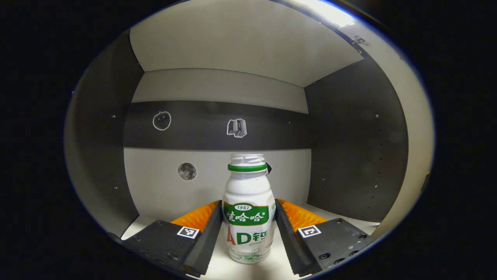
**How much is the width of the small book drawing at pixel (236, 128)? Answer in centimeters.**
4.2 centimeters

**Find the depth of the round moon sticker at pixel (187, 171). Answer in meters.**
0.226 meters

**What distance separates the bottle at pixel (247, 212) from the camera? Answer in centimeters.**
9.7 centimeters

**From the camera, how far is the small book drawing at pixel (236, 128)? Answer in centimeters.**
26.3 centimeters

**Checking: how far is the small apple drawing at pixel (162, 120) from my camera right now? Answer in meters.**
0.212 meters

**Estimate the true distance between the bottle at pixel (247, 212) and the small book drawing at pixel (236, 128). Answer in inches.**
7.8 inches

